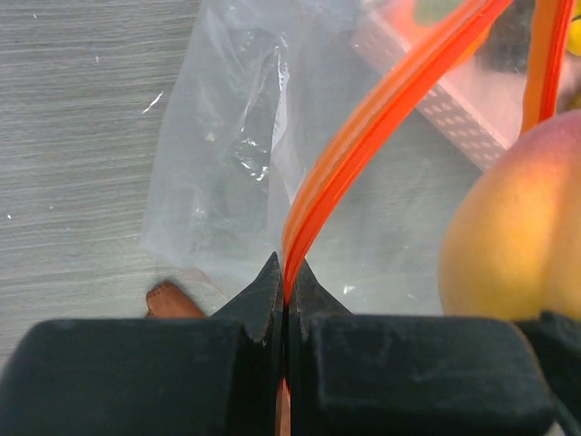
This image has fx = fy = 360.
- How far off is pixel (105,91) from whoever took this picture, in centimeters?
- 29.6 cm
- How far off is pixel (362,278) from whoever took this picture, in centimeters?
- 33.9 cm
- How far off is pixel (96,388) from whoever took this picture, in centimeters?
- 3.1 cm
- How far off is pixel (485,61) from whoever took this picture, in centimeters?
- 31.3 cm
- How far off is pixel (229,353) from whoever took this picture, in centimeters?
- 3.7 cm
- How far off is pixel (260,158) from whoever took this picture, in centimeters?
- 31.6 cm
